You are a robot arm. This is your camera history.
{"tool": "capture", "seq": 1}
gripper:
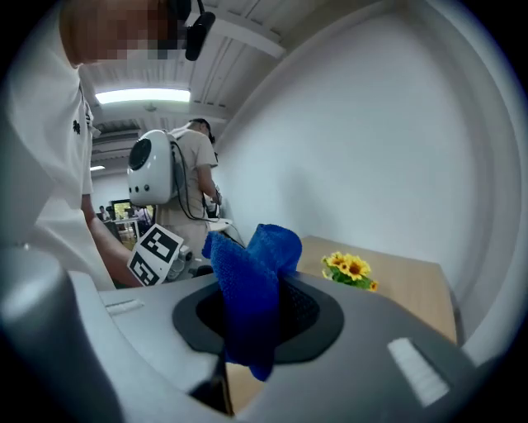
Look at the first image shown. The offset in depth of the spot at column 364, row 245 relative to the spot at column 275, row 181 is -69cm.
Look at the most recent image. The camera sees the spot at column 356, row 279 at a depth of 30cm.
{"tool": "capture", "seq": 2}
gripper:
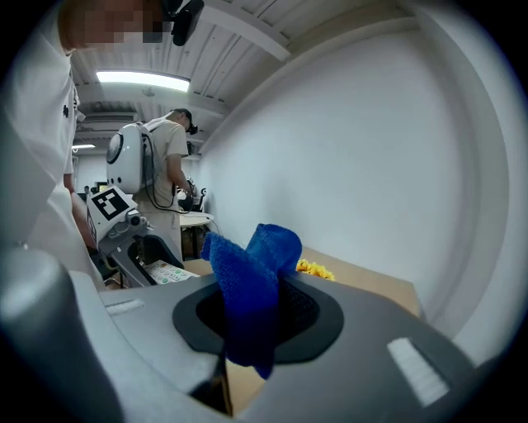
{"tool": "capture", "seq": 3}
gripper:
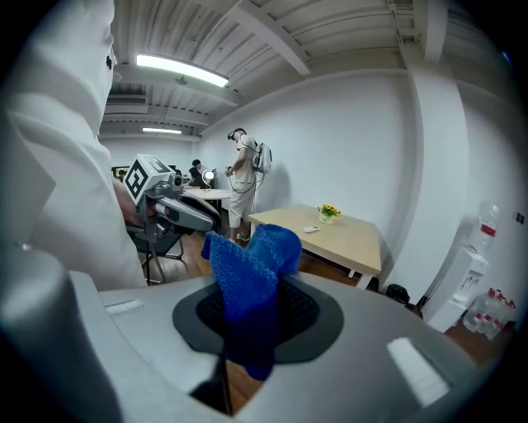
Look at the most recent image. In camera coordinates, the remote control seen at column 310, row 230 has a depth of 83cm.
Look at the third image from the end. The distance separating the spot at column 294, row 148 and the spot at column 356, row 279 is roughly 110cm.
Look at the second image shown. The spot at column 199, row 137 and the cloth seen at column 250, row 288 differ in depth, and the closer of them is the cloth seen at column 250, row 288.
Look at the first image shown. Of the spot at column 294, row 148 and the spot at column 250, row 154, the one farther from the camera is the spot at column 250, row 154.
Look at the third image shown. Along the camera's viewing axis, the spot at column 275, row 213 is 117cm out.
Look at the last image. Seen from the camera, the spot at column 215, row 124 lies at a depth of 298cm.
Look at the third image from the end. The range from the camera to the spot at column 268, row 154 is 141cm.
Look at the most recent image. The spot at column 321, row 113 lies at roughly 128cm from the camera.
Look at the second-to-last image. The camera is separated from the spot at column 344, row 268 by 62cm.
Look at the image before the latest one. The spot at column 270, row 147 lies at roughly 122cm from the camera.
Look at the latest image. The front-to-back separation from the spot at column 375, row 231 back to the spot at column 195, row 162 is 187cm.
